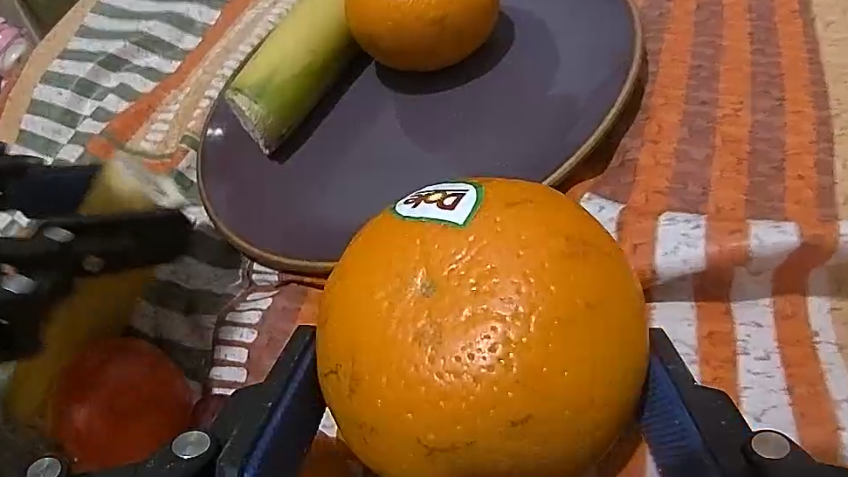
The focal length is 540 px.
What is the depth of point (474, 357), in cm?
8.4
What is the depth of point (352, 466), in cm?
12.2
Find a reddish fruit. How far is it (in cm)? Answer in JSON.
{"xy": [121, 400], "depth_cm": 12.2}
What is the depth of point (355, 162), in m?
0.208
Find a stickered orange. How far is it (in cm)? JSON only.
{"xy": [484, 339], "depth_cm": 8.5}
